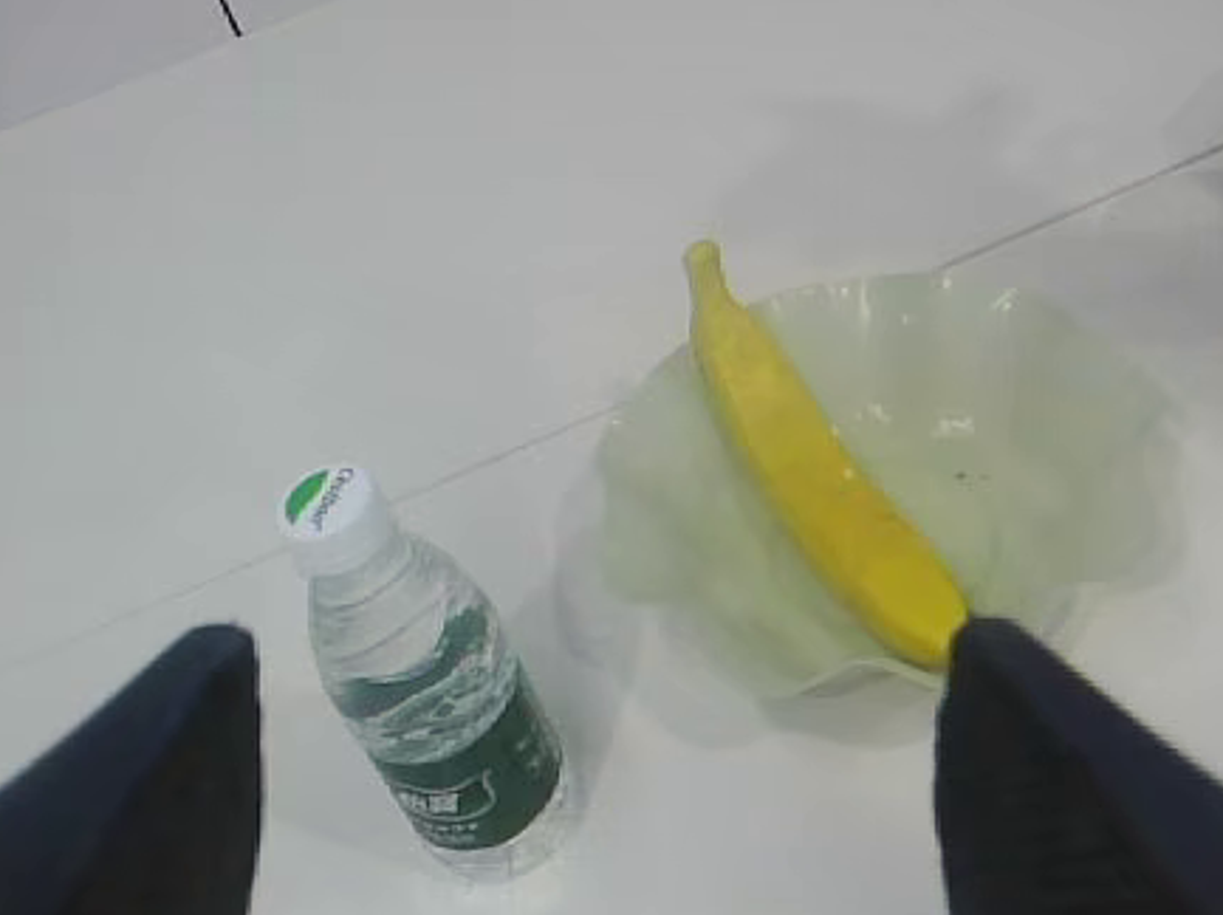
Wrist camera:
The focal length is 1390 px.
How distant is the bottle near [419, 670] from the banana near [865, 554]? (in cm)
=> 18.1 centimeters
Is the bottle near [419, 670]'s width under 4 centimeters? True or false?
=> false
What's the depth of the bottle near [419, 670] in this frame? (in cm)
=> 42.6 centimeters
